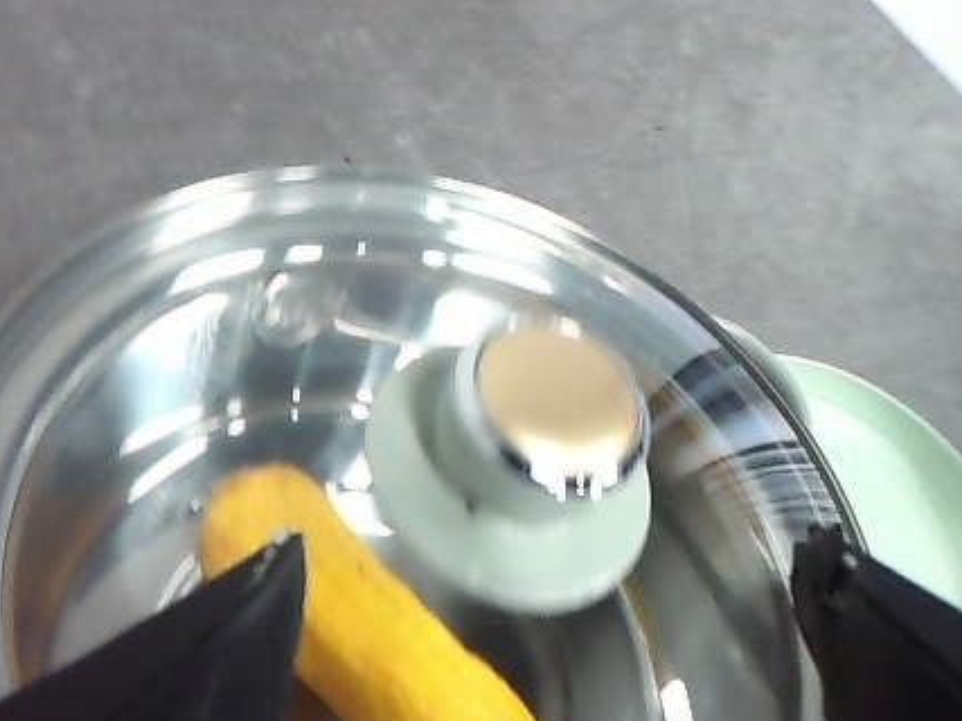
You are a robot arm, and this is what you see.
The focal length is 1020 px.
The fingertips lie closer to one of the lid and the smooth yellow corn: the lid.
